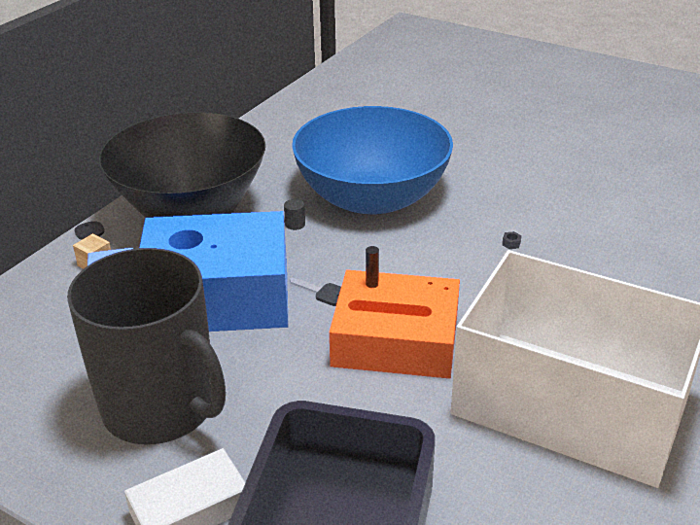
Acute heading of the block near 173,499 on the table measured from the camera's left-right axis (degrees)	31
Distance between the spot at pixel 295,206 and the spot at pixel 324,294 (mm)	116
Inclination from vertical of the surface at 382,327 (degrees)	90
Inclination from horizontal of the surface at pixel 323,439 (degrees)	90
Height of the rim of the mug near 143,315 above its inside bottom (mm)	108
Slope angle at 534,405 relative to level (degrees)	90
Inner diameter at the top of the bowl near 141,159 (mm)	151
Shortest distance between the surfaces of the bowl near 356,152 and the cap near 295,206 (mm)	16
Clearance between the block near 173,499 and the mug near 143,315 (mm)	24
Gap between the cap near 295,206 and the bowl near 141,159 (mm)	37
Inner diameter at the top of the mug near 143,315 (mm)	87
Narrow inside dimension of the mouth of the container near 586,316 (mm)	98
